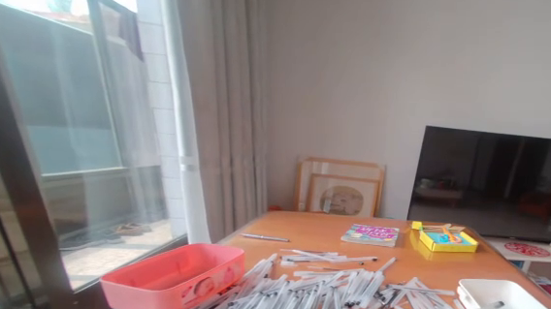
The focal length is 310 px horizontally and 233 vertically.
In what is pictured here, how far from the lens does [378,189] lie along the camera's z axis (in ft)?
5.756

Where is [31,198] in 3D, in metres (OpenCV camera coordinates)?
(-0.530, 0.155, 0.918)

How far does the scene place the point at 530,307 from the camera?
0.371 metres

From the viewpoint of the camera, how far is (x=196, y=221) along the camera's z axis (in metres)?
1.338

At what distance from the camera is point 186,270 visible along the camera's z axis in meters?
0.666

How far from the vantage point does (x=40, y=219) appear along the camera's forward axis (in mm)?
923

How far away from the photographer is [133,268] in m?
0.603

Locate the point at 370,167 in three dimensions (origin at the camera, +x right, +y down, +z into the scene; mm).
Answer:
(517, 67, 1744)

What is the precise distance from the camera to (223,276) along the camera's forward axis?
57.4 centimetres

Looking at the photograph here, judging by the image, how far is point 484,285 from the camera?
458 mm

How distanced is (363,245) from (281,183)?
1.135 metres

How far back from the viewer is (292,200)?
6.605 ft

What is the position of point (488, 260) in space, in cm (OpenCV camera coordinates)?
(57.8, 36.8, 68.6)
